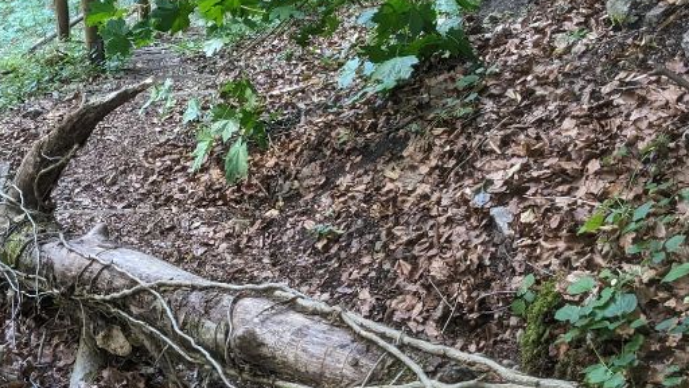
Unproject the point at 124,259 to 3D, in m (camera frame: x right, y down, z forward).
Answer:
(-1.18, 0.34, 3.64)

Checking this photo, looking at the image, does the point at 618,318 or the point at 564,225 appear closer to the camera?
the point at 618,318

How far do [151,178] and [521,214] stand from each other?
3.41 m

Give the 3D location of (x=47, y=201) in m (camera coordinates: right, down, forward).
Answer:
(-2.00, 0.05, 4.52)

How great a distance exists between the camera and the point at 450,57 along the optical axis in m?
4.97

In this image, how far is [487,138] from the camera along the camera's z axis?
426 cm

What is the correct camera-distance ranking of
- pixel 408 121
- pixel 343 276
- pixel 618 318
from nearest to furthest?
1. pixel 618 318
2. pixel 343 276
3. pixel 408 121

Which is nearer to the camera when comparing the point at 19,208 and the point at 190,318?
the point at 190,318

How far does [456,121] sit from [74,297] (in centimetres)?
259

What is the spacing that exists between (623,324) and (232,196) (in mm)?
3154

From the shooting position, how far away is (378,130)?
492cm

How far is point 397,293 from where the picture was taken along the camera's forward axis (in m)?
3.76

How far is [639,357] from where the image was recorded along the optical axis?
2.70 meters

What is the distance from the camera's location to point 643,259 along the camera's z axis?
118 inches

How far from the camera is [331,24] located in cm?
468

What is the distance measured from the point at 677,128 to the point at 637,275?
1007 millimetres

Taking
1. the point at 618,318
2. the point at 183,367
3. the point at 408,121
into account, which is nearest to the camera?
the point at 618,318

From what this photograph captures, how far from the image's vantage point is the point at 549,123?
4.09m

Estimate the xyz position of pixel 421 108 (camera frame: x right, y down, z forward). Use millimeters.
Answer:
(546, -614, 4805)

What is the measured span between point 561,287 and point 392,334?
0.94m

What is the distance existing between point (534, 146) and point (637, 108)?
58cm

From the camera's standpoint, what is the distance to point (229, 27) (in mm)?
8111

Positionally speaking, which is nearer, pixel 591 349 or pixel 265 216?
pixel 591 349
